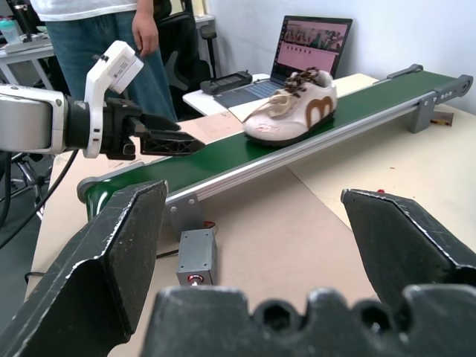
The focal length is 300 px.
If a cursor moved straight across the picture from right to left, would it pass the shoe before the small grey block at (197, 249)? yes
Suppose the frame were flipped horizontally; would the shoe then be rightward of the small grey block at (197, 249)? no
